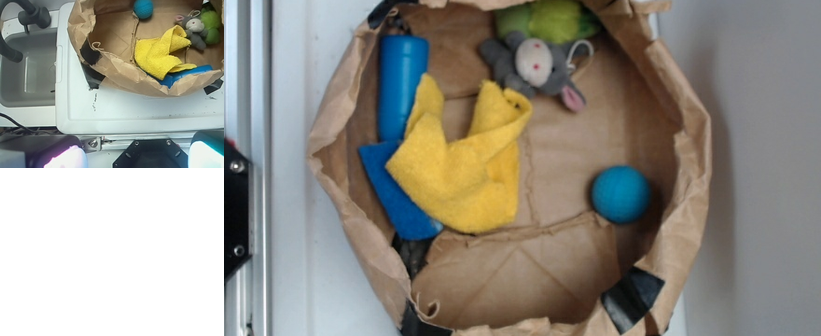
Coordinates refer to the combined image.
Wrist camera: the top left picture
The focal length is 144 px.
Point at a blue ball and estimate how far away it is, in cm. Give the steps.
Location: (142, 7)
Opposite edges: (133, 7), (153, 7)
Apparent size = 153 - 133 = 20 px
Real size ≈ 3.9 cm
Distance = focal length * real size / apparent size = 144 * 3.9 / 20 = 28.1 cm
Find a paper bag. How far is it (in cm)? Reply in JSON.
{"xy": [115, 69], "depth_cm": 17.2}
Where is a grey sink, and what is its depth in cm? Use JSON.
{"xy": [26, 69], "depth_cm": 38.0}
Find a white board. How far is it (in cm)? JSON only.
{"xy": [152, 109], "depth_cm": 28.2}
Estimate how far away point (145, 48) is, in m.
0.259
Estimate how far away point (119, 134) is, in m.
0.281
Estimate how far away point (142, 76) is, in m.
0.163
